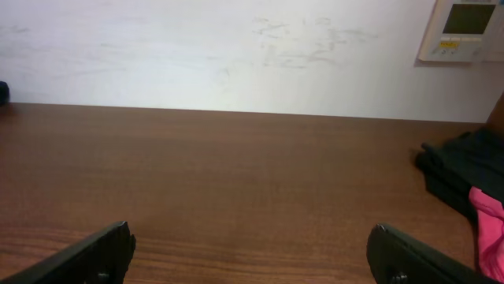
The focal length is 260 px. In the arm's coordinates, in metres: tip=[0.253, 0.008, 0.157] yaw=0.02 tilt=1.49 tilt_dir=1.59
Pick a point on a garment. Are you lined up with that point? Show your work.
Garment: at (487, 205)
Where the gripper would land if it went straight down: below the image
Gap right in the image ≈ 0.313 m
Gap up in the image ≈ 0.184 m
Image right, in the arm's axes = (cos(yaw), sin(yaw)) = (cos(0.02), sin(0.02)) = (1.000, 0.020)
Image up, in the arm's axes = (-sin(yaw), cos(yaw)) = (-0.020, 1.000)
Move = gap right · image right + gap up · image up = 0.313 · (1.000, 0.020) + 0.184 · (-0.020, 1.000) = (0.309, 0.190) m
New position = tip + move = (0.253, 0.008) + (0.309, 0.190) = (0.562, 0.198) m
Distance to move = √(0.309² + 0.190²) = 0.363 m
Lined up (within 0.02 m)? 0.363 ≥ 0.02, so no
